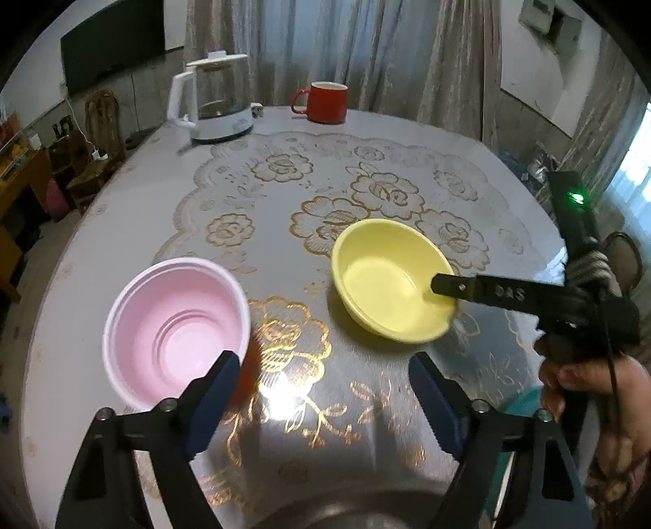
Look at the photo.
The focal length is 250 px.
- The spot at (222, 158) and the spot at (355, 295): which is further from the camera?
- the spot at (222, 158)
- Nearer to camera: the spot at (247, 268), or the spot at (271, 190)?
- the spot at (247, 268)
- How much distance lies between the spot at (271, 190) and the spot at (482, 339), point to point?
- 30.7 cm
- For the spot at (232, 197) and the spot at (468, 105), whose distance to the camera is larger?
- the spot at (468, 105)
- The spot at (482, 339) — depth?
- 21.6 cm
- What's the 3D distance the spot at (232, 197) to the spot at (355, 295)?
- 20.3 cm
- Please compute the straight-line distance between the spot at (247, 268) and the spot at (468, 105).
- 171.9 cm
